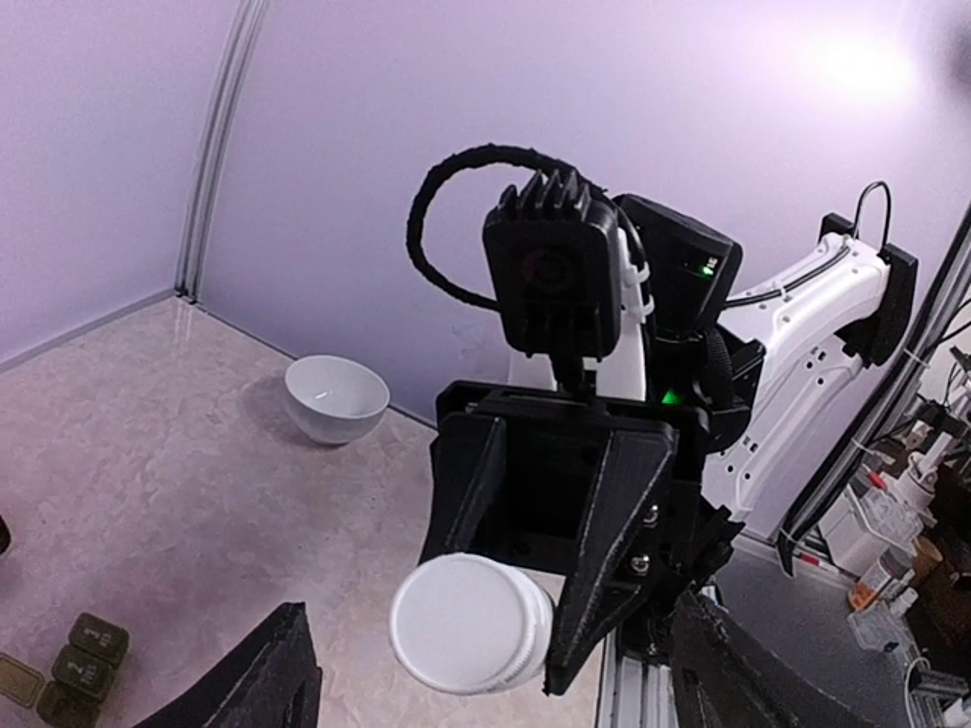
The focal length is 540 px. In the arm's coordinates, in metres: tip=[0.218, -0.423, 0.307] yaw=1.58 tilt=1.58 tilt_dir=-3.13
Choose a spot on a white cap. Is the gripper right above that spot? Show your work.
White cap: pixel (471, 618)
Going straight down, the gripper lands at: (455, 687)
Gap right in the picture ≈ 0.001 m
Gap up in the picture ≈ 0.015 m
Picture right, in the arm's axes = (cos(yaw), sin(yaw)) = (cos(1.58), sin(1.58)) = (-0.009, 1.000)
Picture up, in the arm's axes = (-sin(yaw), cos(yaw)) = (-1.000, -0.009)
Move = gap right × picture right + gap up × picture up = 0.001 × (-0.009, 1.000) + 0.015 × (-1.000, -0.009) = (-0.015, 0.001) m
Goal = tip + move = (0.218, -0.423) + (-0.015, 0.001) = (0.203, -0.422) m
Distance to move = √((-0.015)² + 0.001²) = 0.015 m
Lined up (within 0.02 m)? 0.015 < 0.02, so yes
